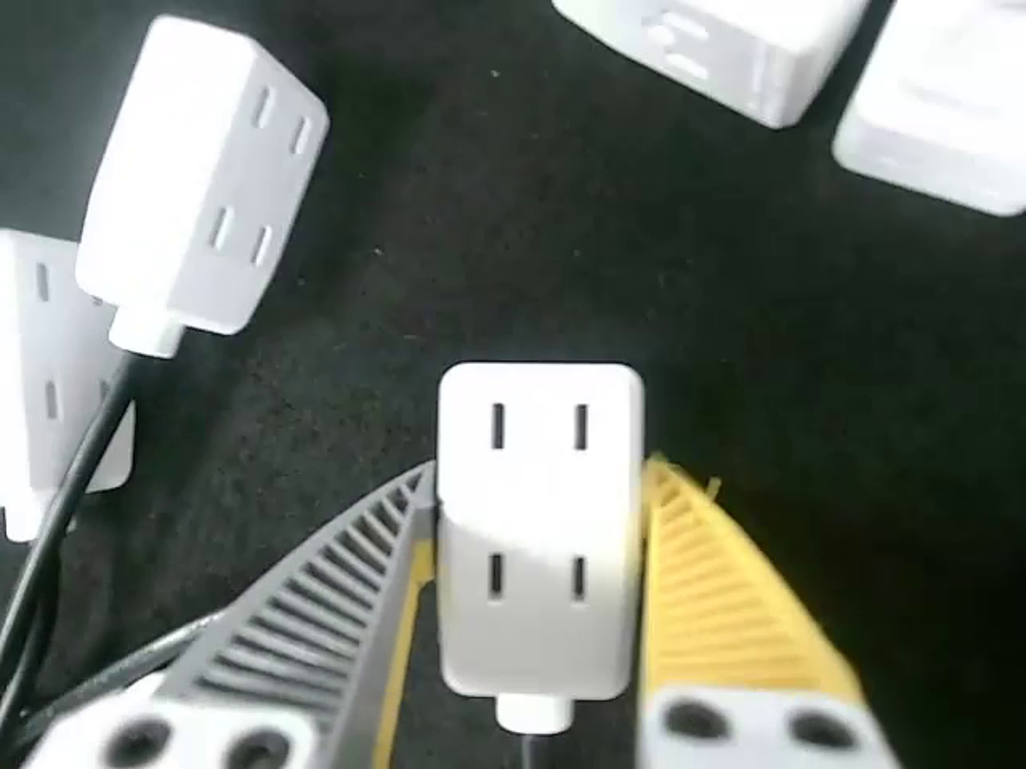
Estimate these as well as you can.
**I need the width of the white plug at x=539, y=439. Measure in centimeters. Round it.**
3

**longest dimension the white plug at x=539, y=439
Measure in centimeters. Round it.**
5

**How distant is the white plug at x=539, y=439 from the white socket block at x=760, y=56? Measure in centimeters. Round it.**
7

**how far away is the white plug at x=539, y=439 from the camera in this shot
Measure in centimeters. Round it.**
10

